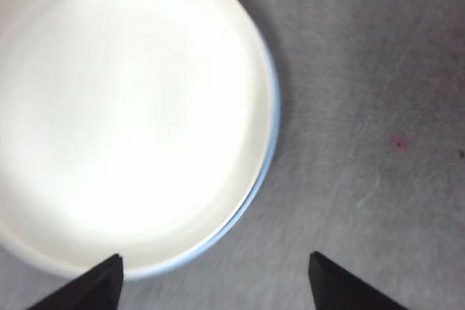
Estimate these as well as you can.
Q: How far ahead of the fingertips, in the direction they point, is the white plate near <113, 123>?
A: approx. 14.6 cm
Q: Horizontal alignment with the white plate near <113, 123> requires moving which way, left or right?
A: left
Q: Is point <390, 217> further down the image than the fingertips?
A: no
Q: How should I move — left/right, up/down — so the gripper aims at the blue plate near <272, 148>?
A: 3.4 cm right / 0.9 cm up
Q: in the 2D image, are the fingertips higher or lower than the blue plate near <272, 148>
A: lower
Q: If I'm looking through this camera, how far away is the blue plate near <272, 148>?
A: approx. 22.2 cm
